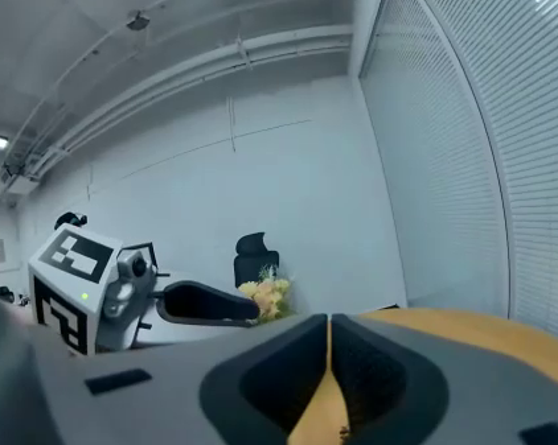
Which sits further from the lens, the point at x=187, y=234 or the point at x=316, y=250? the point at x=187, y=234
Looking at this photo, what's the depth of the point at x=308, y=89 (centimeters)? roughly 190 cm
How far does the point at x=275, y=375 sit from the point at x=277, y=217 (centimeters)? roughly 188 cm
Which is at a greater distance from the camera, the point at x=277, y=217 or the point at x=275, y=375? the point at x=277, y=217
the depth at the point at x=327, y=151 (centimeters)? roughly 184 cm
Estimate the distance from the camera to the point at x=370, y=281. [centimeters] roughly 173 cm
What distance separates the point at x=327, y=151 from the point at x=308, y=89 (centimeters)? roughly 77 cm
